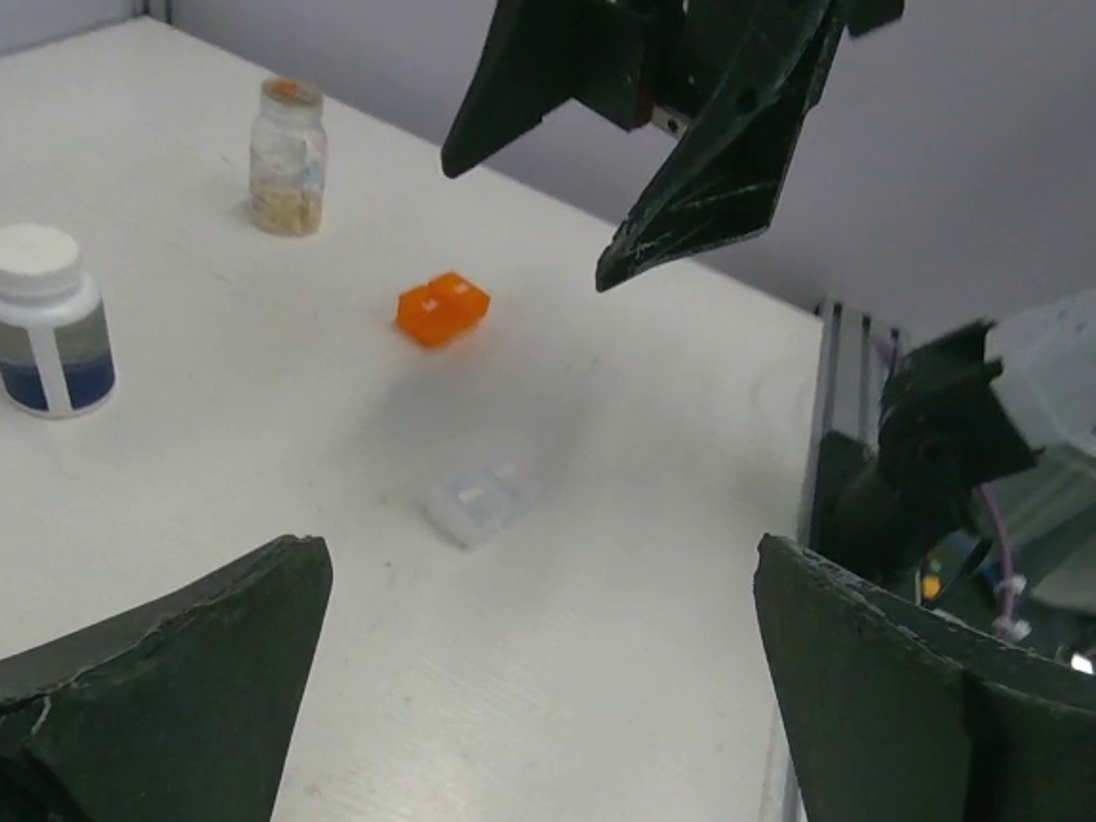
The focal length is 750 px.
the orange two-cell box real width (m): 0.040
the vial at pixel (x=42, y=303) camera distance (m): 0.336
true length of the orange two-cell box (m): 0.062
